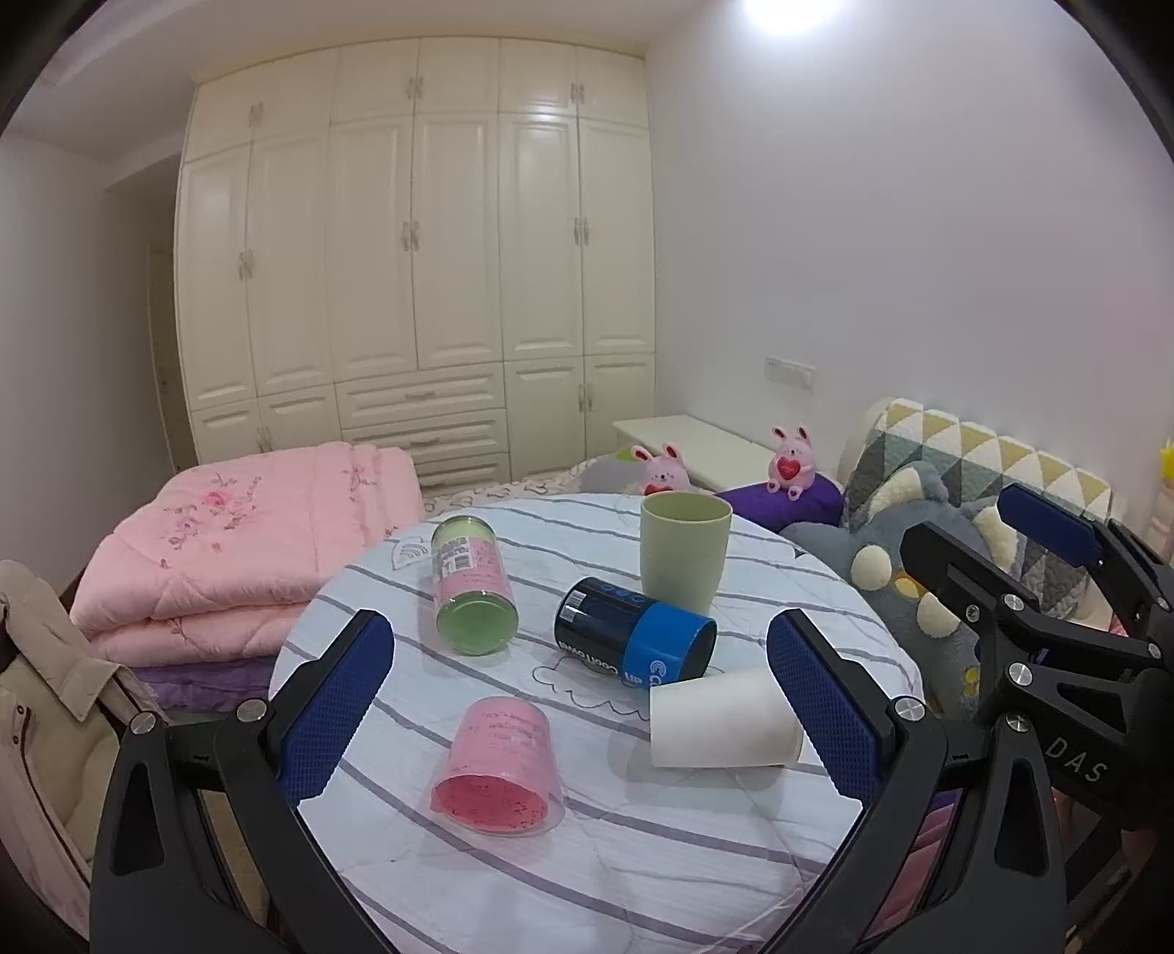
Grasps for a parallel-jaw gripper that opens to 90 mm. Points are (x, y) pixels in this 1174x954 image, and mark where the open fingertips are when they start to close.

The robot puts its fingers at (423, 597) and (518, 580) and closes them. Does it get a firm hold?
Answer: Yes

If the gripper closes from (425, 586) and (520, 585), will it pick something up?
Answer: Yes

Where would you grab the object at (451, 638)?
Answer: [[424, 584], [514, 572]]

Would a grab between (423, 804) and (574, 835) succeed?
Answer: No

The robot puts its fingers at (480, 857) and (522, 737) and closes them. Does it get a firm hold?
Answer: No

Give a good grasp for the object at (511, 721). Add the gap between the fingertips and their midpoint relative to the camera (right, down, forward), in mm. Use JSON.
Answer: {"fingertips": [[431, 771], [574, 743]], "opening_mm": 83, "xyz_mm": [-41, 155, 218]}

